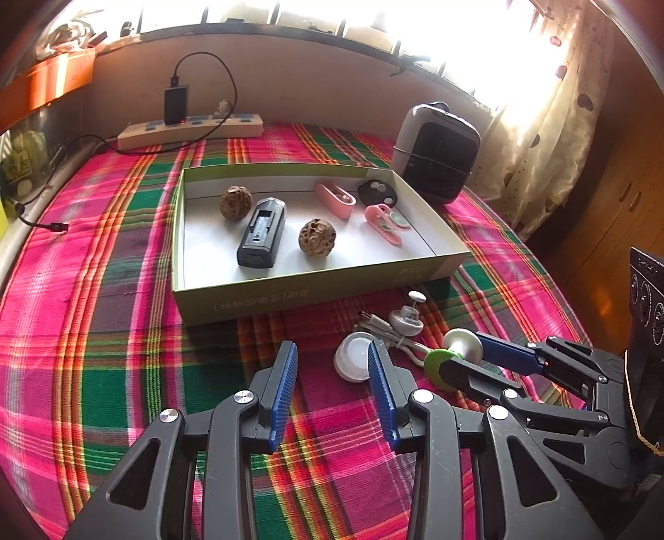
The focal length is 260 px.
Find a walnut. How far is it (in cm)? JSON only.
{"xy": [316, 237], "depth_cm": 18.7}
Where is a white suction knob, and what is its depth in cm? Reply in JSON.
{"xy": [462, 342], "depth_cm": 15.1}
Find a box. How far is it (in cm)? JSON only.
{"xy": [213, 289], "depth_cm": 12.3}
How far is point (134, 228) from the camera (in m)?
0.177
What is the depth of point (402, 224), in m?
0.235
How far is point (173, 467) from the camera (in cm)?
4.5
